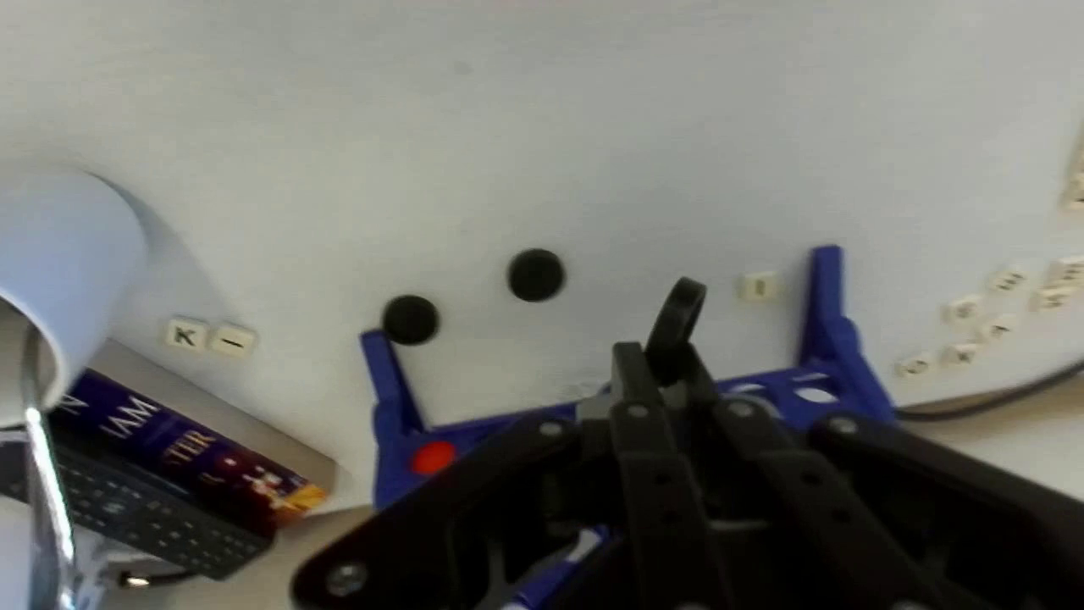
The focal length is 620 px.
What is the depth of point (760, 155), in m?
0.309
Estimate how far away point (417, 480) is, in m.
0.322
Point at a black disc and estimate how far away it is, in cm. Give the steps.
Position in the image: (412, 318)
Edge pixels: (382, 320), (439, 320)
Span in pixels = 439 - 382 = 57 px
Physical span ≈ 3.1 cm
Depth = focal length × physical span / span in pixels = 620 × 3.1 / 57 = 33.7 cm
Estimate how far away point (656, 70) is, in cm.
27.8
